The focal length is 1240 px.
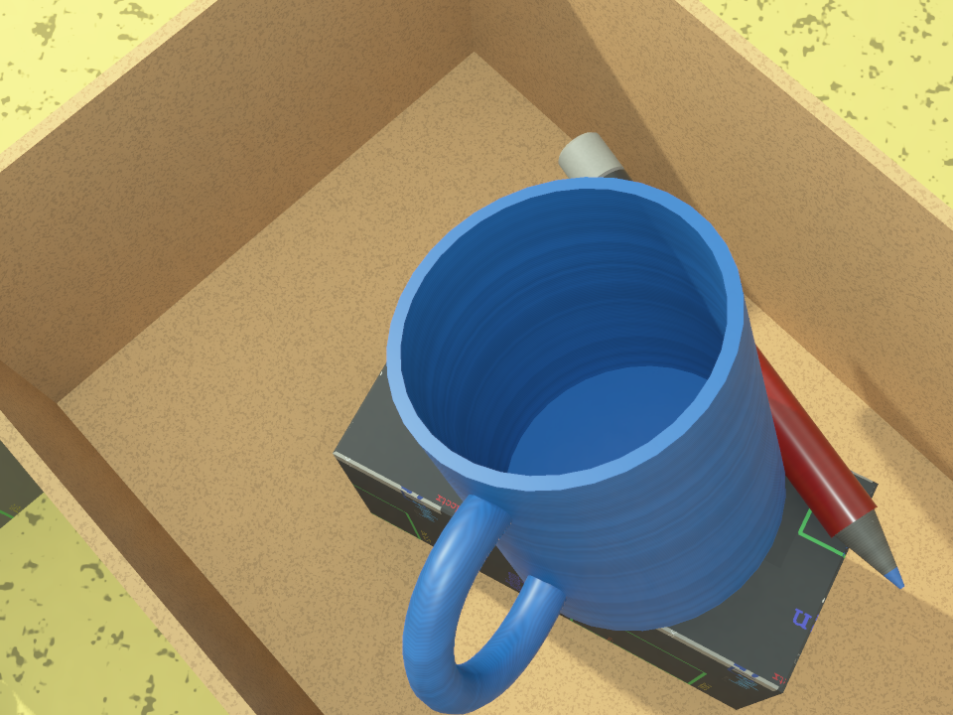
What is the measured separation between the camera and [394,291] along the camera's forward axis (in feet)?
1.386

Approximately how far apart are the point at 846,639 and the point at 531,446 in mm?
133

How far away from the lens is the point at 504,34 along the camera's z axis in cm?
41.8

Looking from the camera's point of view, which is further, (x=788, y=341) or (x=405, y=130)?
(x=405, y=130)

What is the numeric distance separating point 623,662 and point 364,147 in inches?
7.77

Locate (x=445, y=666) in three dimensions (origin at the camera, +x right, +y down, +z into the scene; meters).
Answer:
(-0.006, 0.059, 0.237)

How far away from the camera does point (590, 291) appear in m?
0.289

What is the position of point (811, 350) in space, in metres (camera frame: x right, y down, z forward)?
(0.109, -0.002, 0.405)

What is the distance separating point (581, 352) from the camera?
1.016 feet

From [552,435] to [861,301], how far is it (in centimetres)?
10.5

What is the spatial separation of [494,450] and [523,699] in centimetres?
11.0

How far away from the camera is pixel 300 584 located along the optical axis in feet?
1.287

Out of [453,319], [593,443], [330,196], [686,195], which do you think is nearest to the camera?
[453,319]

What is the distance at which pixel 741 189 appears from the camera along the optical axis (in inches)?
14.31

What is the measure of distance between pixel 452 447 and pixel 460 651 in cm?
13.3

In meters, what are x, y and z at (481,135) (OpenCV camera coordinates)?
(0.002, -0.078, 0.440)

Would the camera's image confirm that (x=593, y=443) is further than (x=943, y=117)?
No

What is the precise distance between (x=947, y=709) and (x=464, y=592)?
20.7 cm

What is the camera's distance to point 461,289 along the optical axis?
0.886 ft

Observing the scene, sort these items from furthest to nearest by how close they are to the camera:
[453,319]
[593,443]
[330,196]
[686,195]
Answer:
[330,196] → [686,195] → [593,443] → [453,319]

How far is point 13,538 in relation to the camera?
1.328 ft

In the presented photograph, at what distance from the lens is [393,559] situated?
0.393 metres

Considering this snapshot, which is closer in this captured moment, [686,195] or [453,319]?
[453,319]
